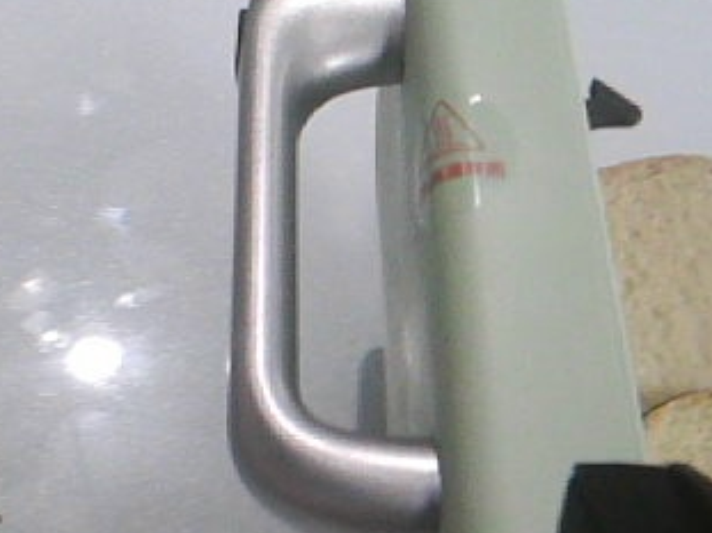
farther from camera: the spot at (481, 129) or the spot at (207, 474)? The spot at (207, 474).
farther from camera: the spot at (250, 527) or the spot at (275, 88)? The spot at (250, 527).
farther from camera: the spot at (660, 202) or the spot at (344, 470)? The spot at (660, 202).
